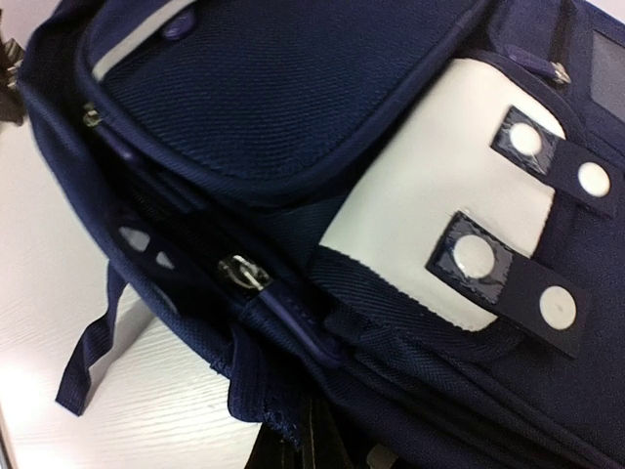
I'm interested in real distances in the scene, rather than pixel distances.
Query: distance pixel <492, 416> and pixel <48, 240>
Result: About 0.35 metres, straight-line.
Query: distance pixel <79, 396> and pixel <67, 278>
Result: About 0.10 metres, straight-line.
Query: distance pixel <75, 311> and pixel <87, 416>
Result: About 0.09 metres, straight-line.
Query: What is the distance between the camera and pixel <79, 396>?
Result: 0.20 metres from the camera.
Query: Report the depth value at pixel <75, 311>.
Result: Maybe 0.23 metres.
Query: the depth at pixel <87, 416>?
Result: 0.20 metres or so.
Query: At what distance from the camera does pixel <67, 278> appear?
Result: That's 0.24 metres.
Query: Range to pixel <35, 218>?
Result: Looks like 0.26 metres.
